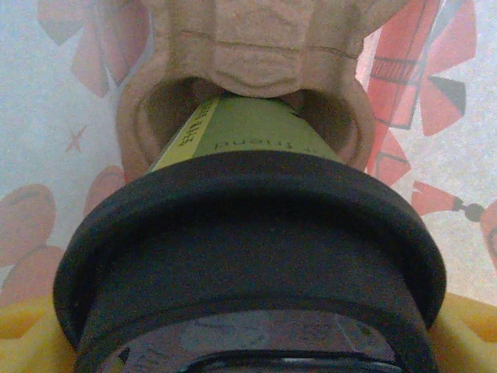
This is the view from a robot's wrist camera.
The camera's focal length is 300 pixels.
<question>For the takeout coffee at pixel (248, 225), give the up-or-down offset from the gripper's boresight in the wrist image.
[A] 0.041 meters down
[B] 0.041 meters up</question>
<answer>B</answer>
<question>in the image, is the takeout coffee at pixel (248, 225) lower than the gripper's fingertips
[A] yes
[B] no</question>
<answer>B</answer>
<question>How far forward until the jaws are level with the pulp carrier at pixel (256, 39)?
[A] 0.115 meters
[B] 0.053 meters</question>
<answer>B</answer>
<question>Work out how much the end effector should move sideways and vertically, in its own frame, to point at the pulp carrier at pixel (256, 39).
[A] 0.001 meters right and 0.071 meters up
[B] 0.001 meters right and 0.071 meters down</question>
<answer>A</answer>
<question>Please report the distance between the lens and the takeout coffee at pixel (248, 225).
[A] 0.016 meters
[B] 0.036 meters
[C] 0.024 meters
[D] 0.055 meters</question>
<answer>D</answer>
